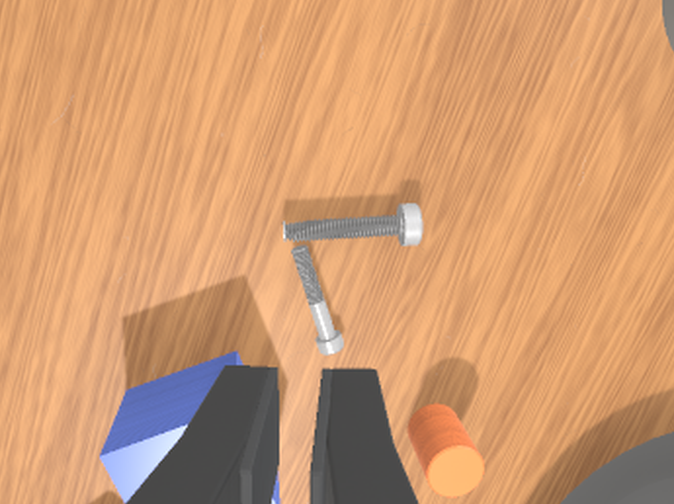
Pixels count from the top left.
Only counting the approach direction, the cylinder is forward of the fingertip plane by 13.4 cm.
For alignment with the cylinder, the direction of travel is right.
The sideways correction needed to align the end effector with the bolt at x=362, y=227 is 1.4 cm right.
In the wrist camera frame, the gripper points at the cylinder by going down.
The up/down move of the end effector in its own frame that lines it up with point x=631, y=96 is 5.6 cm up.
